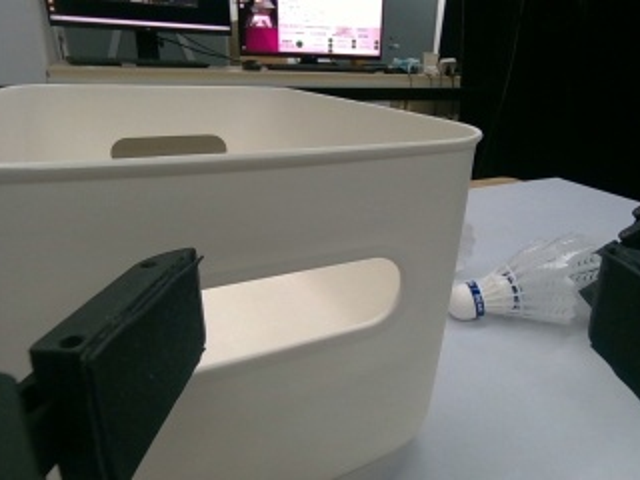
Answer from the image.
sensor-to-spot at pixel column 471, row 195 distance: 60.4 cm.
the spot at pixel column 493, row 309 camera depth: 29.9 cm.
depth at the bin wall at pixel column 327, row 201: 12.6 cm.
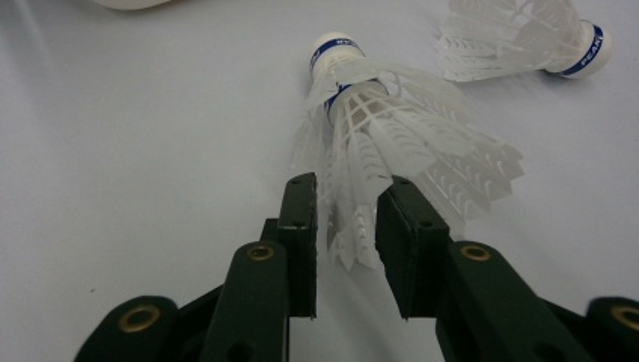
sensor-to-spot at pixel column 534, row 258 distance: 13.1 cm.
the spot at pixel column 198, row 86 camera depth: 15.9 cm.
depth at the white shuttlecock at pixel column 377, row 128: 8.8 cm.
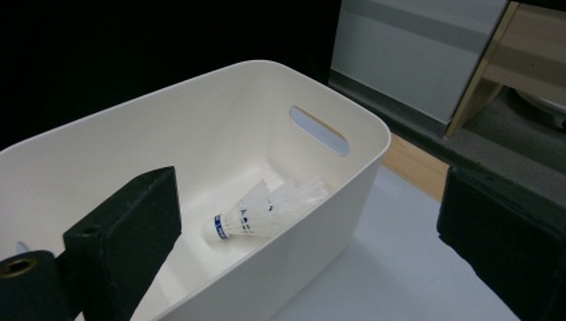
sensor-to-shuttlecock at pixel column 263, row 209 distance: 29.5 cm.
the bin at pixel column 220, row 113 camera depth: 31.4 cm.
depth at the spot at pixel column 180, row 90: 26.9 cm.
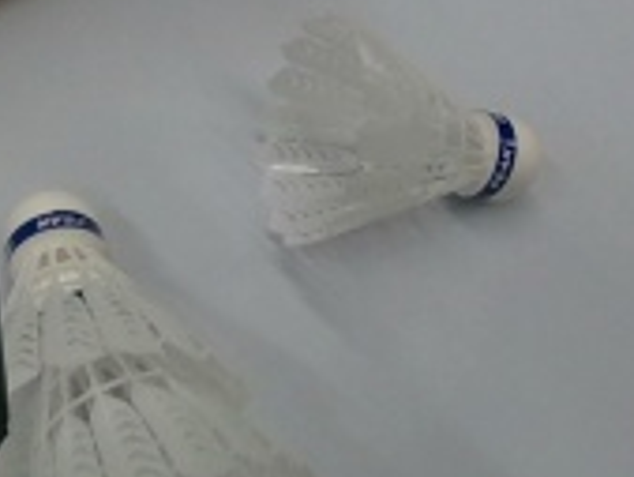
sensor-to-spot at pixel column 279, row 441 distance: 20.8 cm.
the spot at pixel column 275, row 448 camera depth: 20.5 cm.
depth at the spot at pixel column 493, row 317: 23.7 cm.
